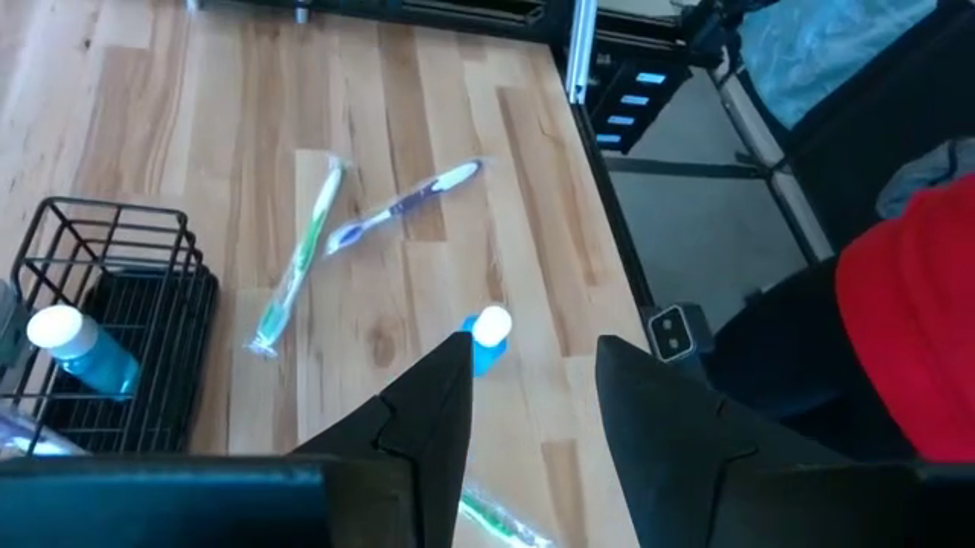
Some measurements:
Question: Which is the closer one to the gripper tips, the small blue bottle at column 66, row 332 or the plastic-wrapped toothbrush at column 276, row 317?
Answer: small blue bottle

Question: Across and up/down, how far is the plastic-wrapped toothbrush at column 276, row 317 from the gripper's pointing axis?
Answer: left: 6.8 inches, down: 3.9 inches

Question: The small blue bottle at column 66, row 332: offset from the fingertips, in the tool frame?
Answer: left: 8.8 inches, down: 2.1 inches, forward: 4.8 inches

